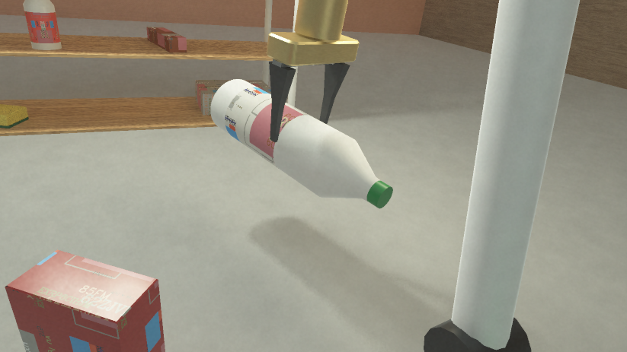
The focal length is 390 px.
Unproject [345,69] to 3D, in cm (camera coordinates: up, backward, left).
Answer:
(14.4, -52.7, -4.3)

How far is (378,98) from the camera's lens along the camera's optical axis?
1.525 m

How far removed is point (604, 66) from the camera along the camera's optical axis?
7.538ft

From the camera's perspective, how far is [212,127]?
1.079 metres

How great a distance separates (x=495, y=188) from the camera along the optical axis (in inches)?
10.64

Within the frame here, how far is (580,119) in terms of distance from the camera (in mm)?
1533

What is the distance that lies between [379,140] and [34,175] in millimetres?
828

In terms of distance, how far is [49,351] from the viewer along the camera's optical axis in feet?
0.844

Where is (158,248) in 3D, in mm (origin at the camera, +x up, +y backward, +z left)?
(-113, -601, 240)

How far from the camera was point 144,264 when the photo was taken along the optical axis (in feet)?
1.863

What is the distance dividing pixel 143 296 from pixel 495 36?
11.10 inches

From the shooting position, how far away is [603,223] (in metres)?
0.819

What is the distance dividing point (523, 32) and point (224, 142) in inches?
32.88

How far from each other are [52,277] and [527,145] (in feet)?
1.045

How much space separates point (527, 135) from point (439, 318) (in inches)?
14.14

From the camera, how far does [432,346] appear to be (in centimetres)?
33.4

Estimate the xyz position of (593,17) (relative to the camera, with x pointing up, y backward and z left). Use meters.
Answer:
(0.931, -2.323, -1.643)
